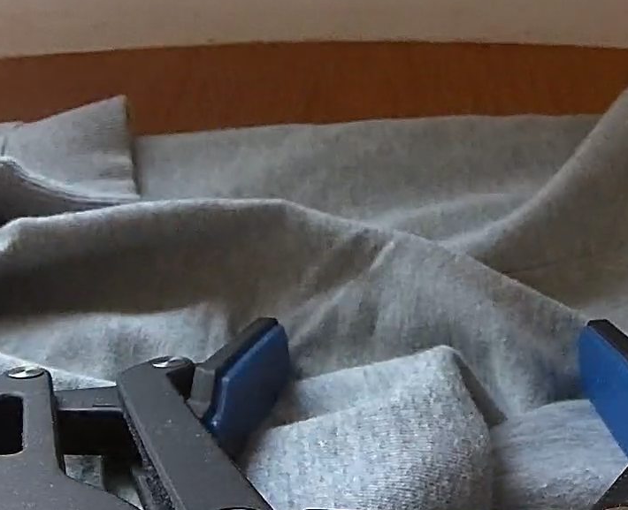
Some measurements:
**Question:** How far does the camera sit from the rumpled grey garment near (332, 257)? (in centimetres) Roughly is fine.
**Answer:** The camera is 18 cm from the rumpled grey garment near (332, 257).

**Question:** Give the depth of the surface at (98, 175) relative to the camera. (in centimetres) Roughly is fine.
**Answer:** I'd estimate 24 cm.

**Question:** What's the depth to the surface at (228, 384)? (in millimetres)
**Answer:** The camera is 111 mm from the surface at (228, 384).

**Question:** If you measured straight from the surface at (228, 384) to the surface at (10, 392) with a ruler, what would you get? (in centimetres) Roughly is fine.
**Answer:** Somewhere around 4 cm.

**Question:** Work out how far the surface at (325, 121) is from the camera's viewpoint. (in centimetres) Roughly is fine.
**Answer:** The depth is 28 cm.

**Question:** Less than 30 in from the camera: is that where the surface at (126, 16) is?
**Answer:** Yes

